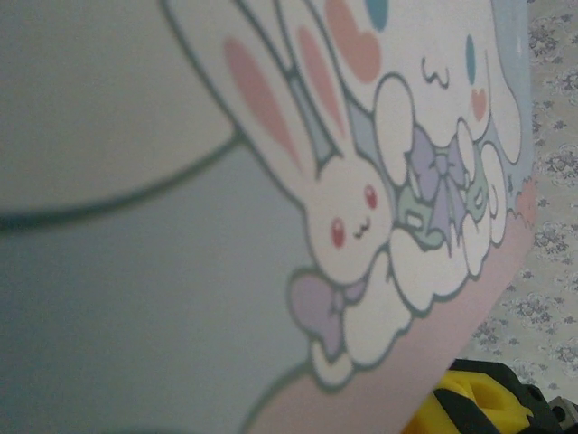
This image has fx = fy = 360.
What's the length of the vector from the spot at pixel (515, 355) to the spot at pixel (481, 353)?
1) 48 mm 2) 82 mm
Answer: 1
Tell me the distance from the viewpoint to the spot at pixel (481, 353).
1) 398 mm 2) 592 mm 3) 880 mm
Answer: 2
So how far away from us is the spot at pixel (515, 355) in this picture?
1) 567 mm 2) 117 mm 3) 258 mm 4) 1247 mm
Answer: 1
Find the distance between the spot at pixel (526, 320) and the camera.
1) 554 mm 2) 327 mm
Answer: 1
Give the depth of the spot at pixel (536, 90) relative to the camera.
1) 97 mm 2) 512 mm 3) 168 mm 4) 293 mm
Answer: 2
